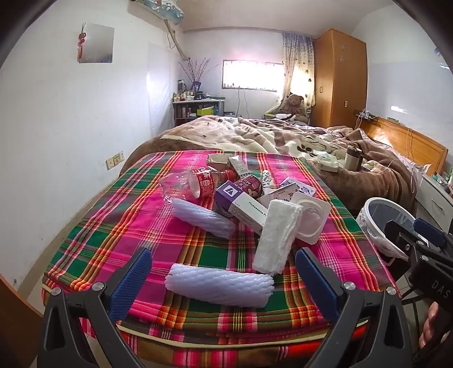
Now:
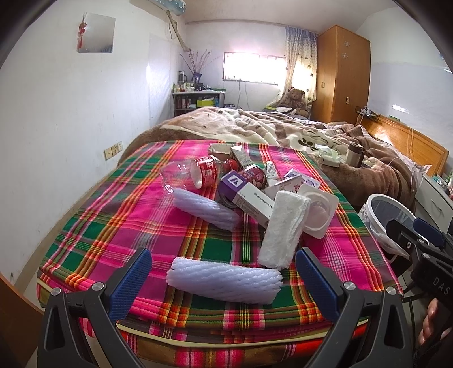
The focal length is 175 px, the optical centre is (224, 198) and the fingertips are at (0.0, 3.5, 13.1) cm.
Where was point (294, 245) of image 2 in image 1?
[287, 251]
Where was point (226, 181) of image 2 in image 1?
[221, 191]
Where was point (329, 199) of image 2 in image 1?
[321, 206]
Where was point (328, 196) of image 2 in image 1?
[321, 203]
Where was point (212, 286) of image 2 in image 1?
[207, 291]
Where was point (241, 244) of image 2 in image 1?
[237, 251]
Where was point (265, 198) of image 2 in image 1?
[260, 207]
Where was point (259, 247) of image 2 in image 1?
[254, 254]
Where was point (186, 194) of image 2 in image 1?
[184, 204]
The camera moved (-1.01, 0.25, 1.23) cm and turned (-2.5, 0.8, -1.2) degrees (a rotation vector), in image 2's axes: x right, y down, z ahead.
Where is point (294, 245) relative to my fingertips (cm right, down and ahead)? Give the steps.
Match in image 1: (287, 251)
Lens distortion: too large to triangulate
Depth by eye ≈ 19.1 cm
Right of the camera ≈ 8.3 cm
Down from the camera ≈ 5.5 cm
From the fingertips = (right, down, depth) − fingertips = (8.3, 5.5, 19.1) − (0.0, 3.5, 13.1) = (8.3, 2.0, 6.0) cm
Between the fingers? no
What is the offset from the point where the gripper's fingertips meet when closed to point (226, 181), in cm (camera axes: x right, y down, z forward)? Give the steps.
Match in image 1: (221, 191)
Lens distortion: small
Corrected for the turn = (221, 191) rotated by (2.5, -0.8, 1.2) degrees = (219, 183)
Disparity in x = 219 − 226 = -7 px, too small to triangulate
Depth by eye ≈ 24.6 cm
Right of the camera = (x − centre x) × depth ÷ focal length = (226 − 224) × 24.6 ÷ 175 = 0.3 cm
Down from the camera = (y − centre y) × depth ÷ focal length = (181 − 198) × 24.6 ÷ 175 = -2.4 cm
From the fingertips = (right, down, depth) − fingertips = (0.3, -2.4, 24.6) − (0.0, 3.5, 13.1) = (0.3, -5.9, 11.5) cm
Between the fingers? no
